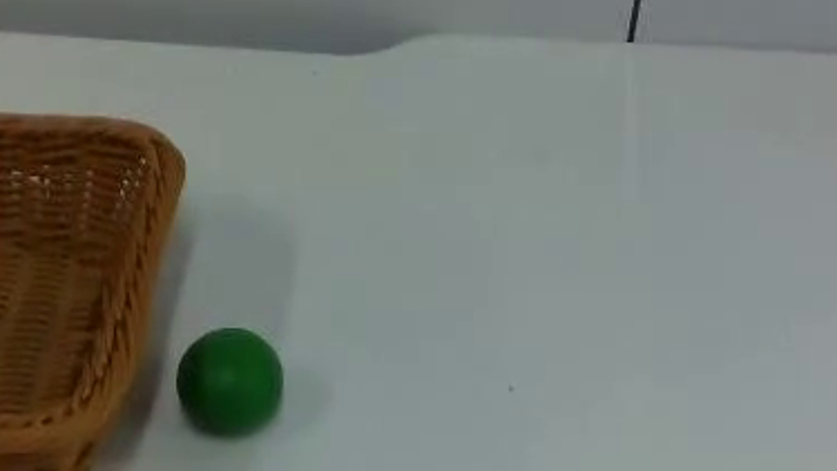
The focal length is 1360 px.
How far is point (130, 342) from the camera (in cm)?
53.4
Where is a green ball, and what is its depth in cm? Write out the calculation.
Pixel: (228, 371)
Endpoints: (229, 329), (229, 436)
Span in pixels = 436 − 329 = 107 px
Actual span ≈ 4.4 cm
Distance from the camera = focal length × actual span / span in pixels = 1360 × 4.4 / 107 = 55.9 cm
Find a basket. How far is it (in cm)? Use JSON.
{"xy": [25, 226], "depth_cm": 63.8}
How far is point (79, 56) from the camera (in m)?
0.79
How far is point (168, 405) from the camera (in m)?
0.59
